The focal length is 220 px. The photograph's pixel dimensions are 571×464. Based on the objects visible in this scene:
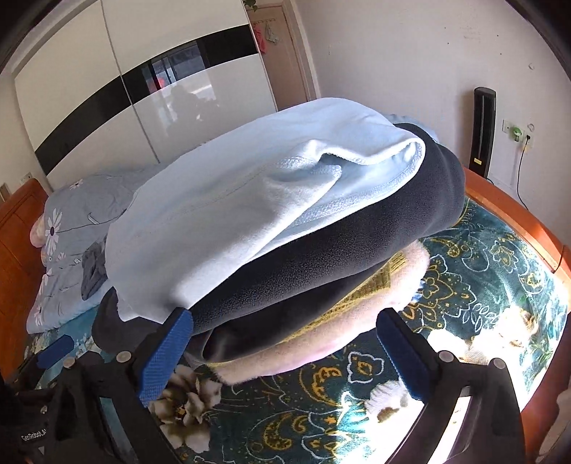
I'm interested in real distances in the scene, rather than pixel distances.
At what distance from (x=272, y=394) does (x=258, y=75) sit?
6.124ft

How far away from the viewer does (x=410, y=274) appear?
9.55 inches

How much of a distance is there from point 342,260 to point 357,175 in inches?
2.17

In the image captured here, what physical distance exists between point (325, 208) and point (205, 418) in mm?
351

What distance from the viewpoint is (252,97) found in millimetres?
1503

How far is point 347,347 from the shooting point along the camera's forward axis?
28.0 cm

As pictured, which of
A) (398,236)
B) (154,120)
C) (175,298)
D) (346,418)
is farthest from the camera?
(154,120)

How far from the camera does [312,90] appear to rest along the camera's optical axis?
267.1 cm

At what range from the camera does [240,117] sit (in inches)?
61.39

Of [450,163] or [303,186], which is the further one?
[450,163]

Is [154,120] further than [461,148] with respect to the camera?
Yes

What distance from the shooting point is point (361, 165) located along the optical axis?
0.131 meters

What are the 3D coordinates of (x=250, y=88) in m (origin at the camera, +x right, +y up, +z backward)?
(-0.268, 1.114, -1.459)

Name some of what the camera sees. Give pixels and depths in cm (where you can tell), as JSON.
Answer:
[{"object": "folded light blue garment", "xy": [230, 214], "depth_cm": 11.7}, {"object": "dark grey fleece", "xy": [338, 251], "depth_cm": 13.9}, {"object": "teal floral blanket", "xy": [483, 287]}, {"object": "crumpled grey garment", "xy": [92, 272], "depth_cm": 51.4}, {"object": "black tower heater", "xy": [483, 131]}]

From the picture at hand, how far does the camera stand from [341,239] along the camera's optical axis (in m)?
0.140

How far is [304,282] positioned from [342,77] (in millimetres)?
2587

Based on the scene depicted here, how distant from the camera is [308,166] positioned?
0.122 metres

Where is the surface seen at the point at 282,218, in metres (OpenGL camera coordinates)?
(-0.001, 0.007, -0.111)
